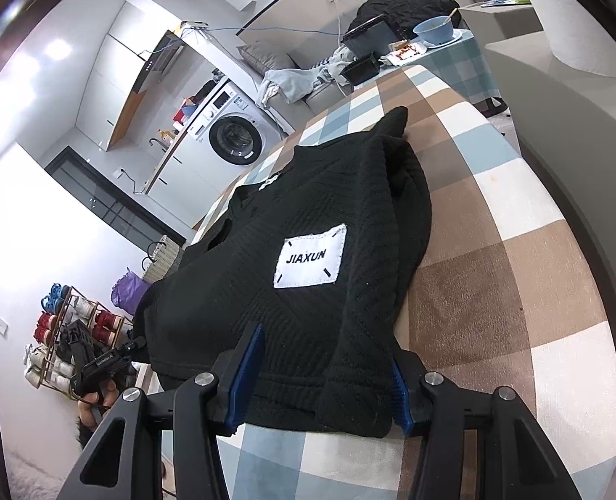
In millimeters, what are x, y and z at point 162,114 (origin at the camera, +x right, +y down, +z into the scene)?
(-1741, -1643, 2395)

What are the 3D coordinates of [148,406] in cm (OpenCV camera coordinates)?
(-5.5, 5.2, 6.2)

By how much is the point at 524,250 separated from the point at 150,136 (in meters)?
3.604

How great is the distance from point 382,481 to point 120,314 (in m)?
2.036

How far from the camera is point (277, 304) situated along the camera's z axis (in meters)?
0.184

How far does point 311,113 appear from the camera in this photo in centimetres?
155.4

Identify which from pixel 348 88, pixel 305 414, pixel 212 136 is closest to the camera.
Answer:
pixel 305 414

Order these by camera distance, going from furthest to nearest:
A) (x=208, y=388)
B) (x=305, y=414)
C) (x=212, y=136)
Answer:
(x=212, y=136) > (x=305, y=414) > (x=208, y=388)

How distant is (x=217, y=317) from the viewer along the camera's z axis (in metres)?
0.221

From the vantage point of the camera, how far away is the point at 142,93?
6.678 ft

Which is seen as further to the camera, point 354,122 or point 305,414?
point 354,122

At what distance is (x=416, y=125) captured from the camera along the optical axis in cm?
24.1

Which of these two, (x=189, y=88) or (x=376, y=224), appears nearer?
(x=376, y=224)

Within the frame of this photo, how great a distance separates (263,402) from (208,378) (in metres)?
0.098

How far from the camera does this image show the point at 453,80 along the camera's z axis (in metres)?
0.694

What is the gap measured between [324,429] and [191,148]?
2597mm

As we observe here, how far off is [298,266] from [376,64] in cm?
103.5

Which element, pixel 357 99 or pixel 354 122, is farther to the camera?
pixel 357 99

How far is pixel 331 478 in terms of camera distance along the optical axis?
0.097 metres

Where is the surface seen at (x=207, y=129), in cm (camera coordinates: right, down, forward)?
(-88.6, -107.0, 195.0)

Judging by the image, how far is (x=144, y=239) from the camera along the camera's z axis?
2.618 m

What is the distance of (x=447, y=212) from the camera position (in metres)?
0.152

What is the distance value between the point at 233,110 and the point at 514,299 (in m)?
2.182
